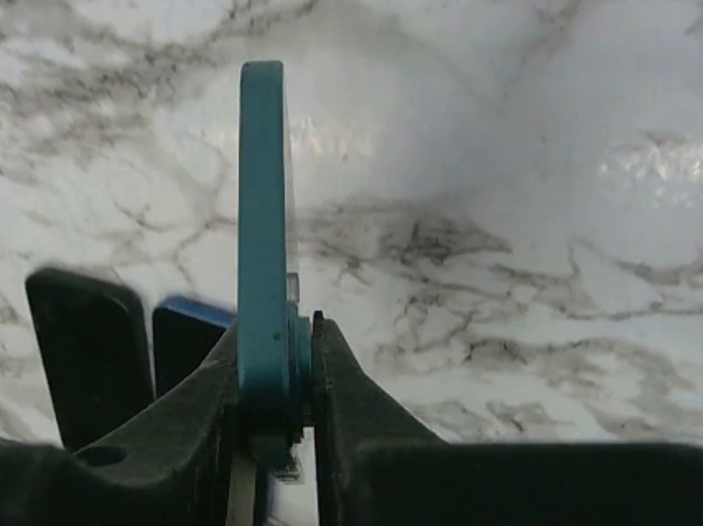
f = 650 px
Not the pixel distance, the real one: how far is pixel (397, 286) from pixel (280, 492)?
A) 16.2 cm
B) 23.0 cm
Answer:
A
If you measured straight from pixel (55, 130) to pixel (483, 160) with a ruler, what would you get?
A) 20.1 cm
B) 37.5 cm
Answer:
A
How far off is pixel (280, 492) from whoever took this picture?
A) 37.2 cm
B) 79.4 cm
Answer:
A
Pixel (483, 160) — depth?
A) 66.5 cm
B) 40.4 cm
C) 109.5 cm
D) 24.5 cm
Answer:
D
